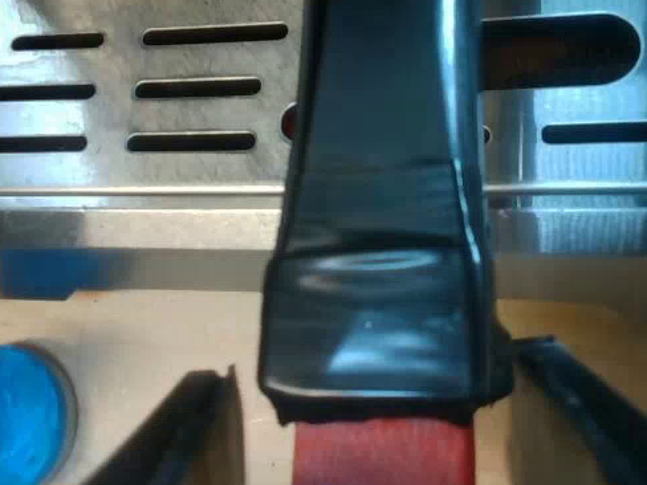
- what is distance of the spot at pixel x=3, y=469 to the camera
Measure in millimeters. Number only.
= 254
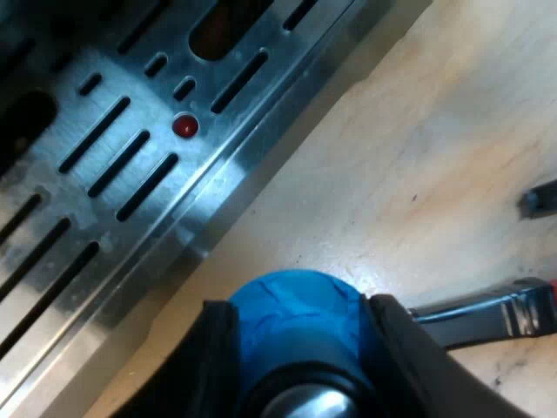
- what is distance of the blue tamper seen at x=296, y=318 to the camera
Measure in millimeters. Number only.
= 118
